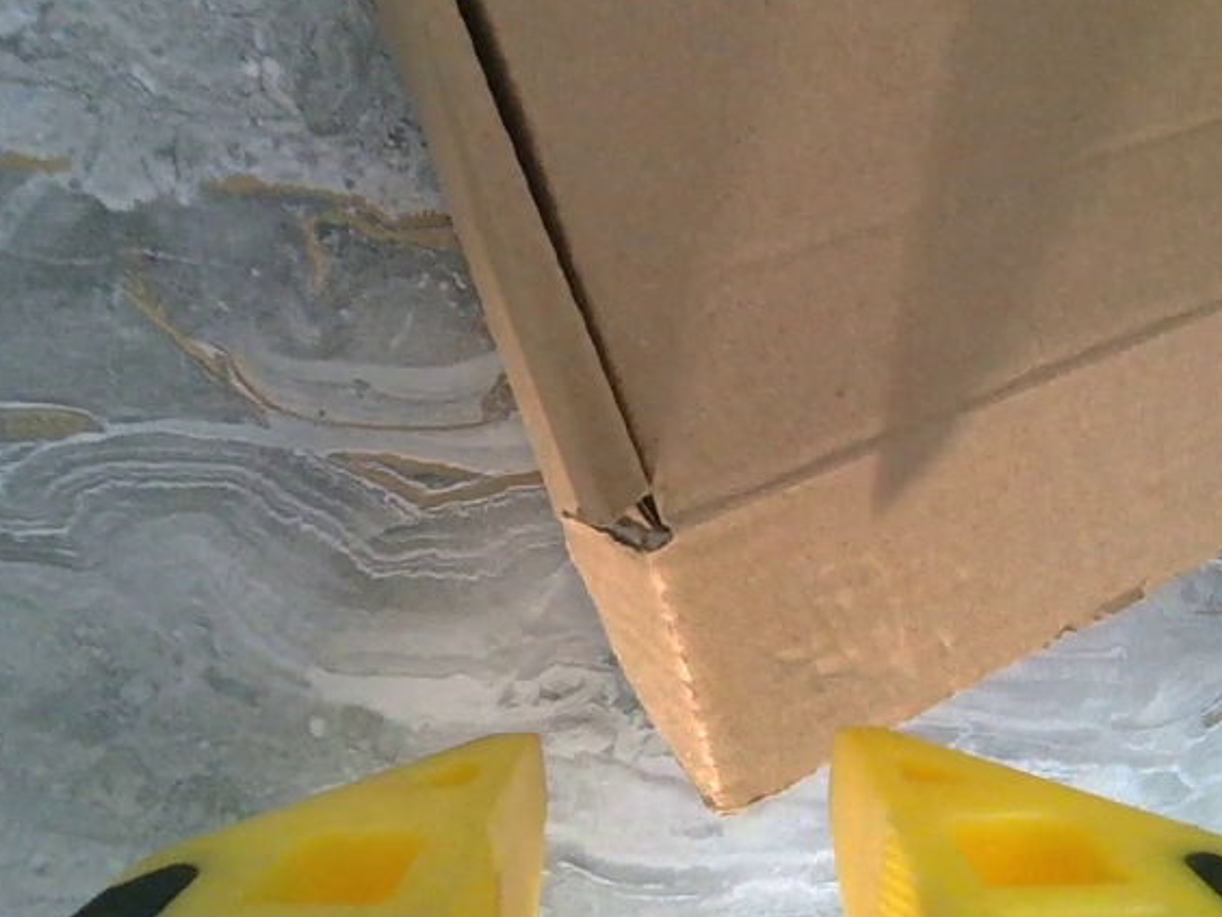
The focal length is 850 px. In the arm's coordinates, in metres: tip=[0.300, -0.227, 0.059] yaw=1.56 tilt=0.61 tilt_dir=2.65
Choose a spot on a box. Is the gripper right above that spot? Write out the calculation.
Box: pixel (913, 276)
Spot straight below the gripper: (597, 701)
Gap right in the image: about 0.024 m
Gap up in the image: about 0.055 m
Image right, in the arm's axes = (cos(yaw), sin(yaw)) = (cos(1.56), sin(1.56)) = (0.011, 1.000)
Image up, in the arm's axes = (-sin(yaw), cos(yaw)) = (-1.000, 0.011)
Move = gap right * image right + gap up * image up = 0.024 * (0.011, 1.000) + 0.055 * (-1.000, 0.011) = (-0.055, 0.025) m
Goal = tip + move = (0.300, -0.227) + (-0.055, 0.025) = (0.245, -0.202) m
Distance to move = sqrt((-0.055)^2 + 0.025^2) = 0.060 m
Lined up (within 0.02 m)? 0.060 >= 0.02, so no
